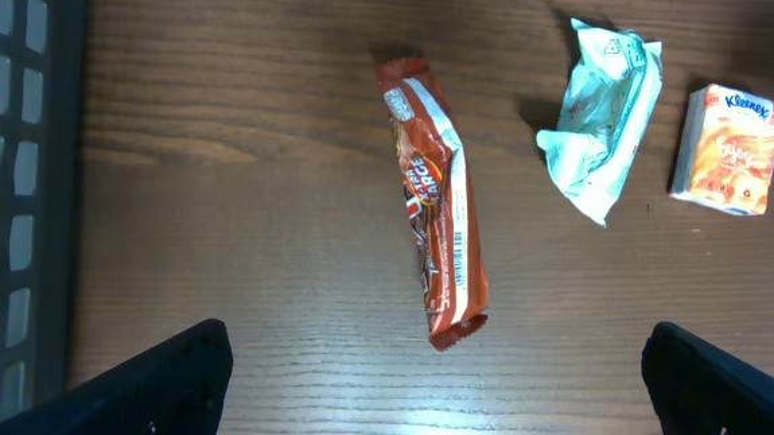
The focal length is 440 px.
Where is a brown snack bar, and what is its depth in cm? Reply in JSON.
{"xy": [428, 147], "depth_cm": 25.4}
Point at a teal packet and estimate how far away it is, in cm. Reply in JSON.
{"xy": [614, 84], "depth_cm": 25.6}
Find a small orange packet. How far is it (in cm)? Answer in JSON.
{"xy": [728, 147], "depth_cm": 27.2}
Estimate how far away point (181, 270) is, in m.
0.267
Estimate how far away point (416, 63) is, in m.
0.265
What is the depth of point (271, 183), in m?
0.273
